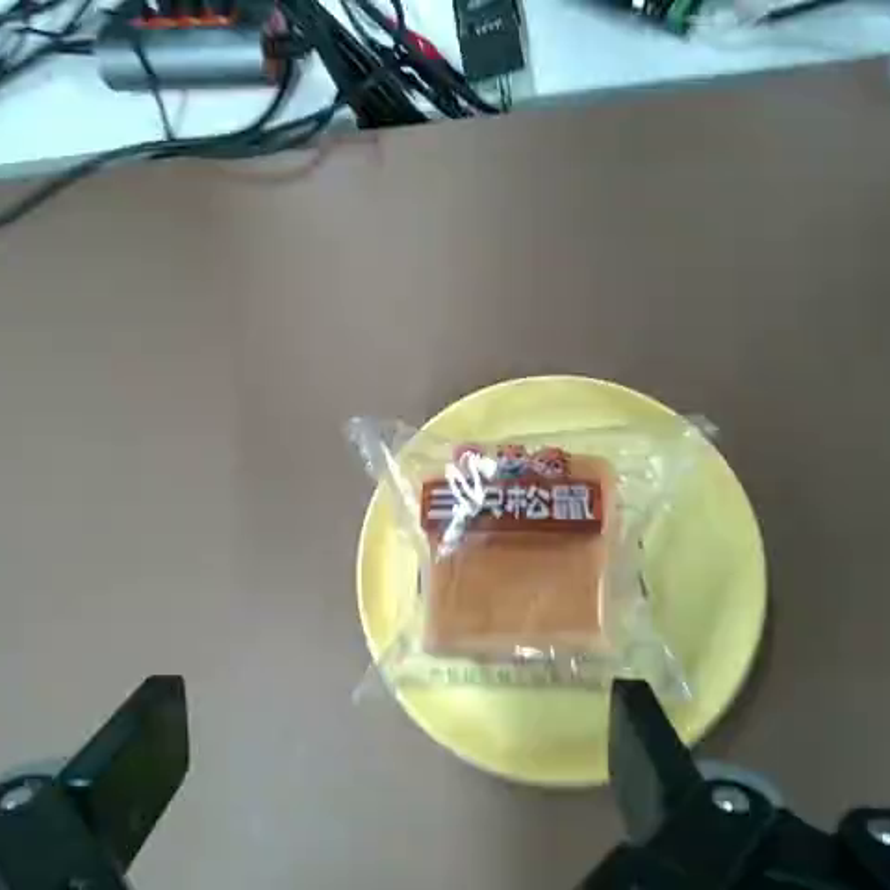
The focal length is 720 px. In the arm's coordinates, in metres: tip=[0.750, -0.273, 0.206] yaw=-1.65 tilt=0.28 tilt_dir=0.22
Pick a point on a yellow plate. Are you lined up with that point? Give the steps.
Yellow plate: pixel (538, 737)
Where the gripper would land: (446, 635)
Offset right in the picture ≈ 0.035 m
Offset up in the picture ≈ -0.056 m
Picture right, in the arm's axes = (cos(yaw), sin(yaw)) = (cos(-1.65), sin(-1.65)) = (-0.079, -0.997)
Picture up, in the arm's axes = (-sin(yaw), cos(yaw)) = (0.997, -0.079)
Move = offset right × picture right + offset up × picture up = 0.035 × (-0.079, -0.997) + (-0.056) × (0.997, -0.079) = (-0.059, -0.030) m
Goal = tip + move = (0.750, -0.273) + (-0.059, -0.030) = (0.691, -0.303) m
Length of the move = √((-0.059)² + (-0.030)²) = 0.066 m
Lined up (within 0.02 m)? 0.066 ≥ 0.02, so no
